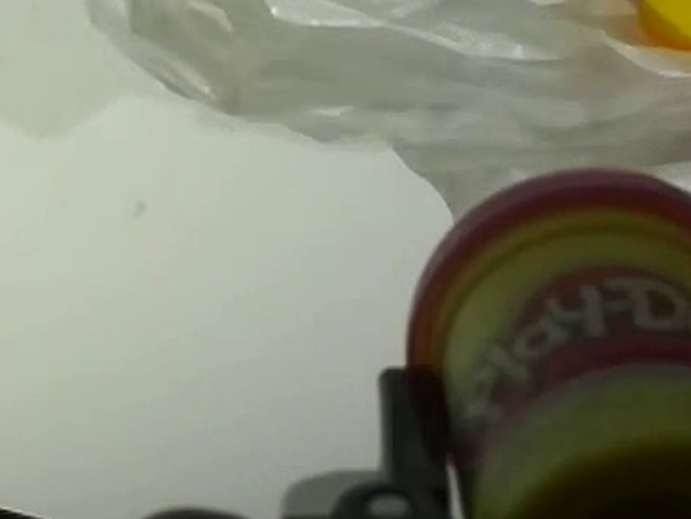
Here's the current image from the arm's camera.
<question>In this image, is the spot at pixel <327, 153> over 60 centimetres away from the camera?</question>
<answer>No.</answer>
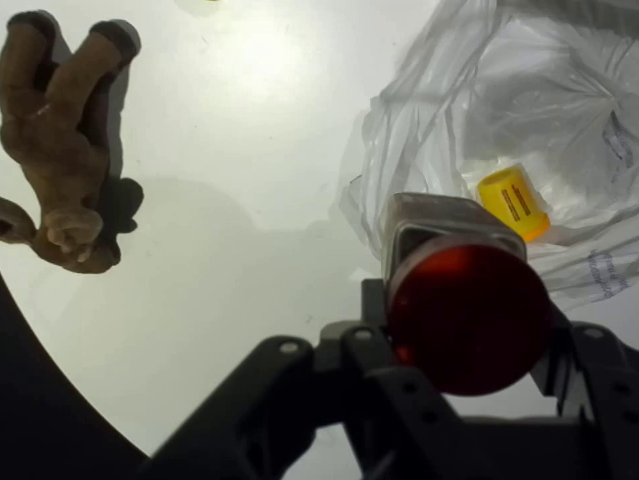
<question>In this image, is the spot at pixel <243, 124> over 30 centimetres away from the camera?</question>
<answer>Yes.</answer>
